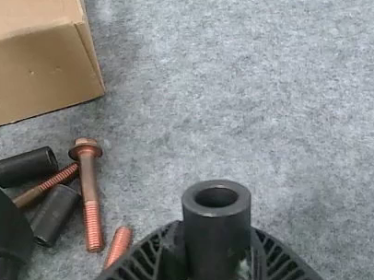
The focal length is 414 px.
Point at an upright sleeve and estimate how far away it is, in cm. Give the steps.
Location: (216, 231)
Endpoints: (186, 248), (250, 246)
Span in the image = √((250 − 186)² + (248 − 246)²) = 64 px
Physical span ≈ 1.8 cm
Distance = focal length × physical span / span in the image = 414 × 1.8 / 64 = 11.6 cm
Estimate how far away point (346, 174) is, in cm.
27.1
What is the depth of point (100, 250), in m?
0.244
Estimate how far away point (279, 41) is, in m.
0.339
